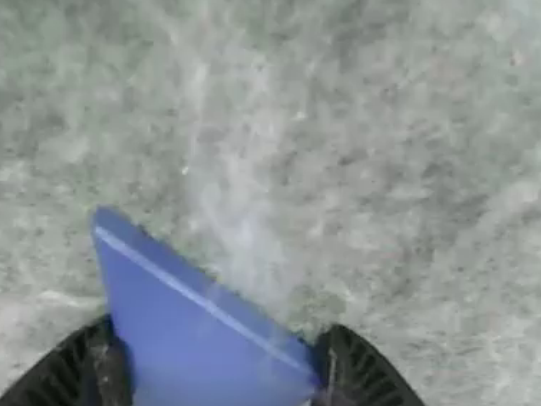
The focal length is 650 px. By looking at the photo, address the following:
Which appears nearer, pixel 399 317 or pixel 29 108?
pixel 29 108

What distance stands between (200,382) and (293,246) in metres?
0.029

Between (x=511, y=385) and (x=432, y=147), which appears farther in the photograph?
(x=511, y=385)

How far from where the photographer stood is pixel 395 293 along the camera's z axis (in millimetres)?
118

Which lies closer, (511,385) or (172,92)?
(172,92)

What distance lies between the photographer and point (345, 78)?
0.331 feet

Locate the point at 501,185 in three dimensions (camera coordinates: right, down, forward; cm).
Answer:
(3.8, -0.3, 11.1)

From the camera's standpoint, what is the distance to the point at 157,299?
0.105m

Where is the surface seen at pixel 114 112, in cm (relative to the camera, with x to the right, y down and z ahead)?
(-2.4, -1.4, 10.0)

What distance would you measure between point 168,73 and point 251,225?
1.13 inches

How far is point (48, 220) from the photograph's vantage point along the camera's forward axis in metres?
0.106

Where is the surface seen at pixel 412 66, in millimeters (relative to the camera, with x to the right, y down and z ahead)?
(21, -21, 101)

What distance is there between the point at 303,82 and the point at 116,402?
0.202ft

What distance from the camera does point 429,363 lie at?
125 millimetres

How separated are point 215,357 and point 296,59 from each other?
51mm

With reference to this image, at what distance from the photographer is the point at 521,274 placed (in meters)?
0.119

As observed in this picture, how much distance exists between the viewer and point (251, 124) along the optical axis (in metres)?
0.102

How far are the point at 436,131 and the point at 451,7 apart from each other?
0.019 meters

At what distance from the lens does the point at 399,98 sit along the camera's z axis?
103 millimetres

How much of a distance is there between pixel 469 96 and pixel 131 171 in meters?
0.054

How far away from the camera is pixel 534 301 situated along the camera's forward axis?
4.77 inches
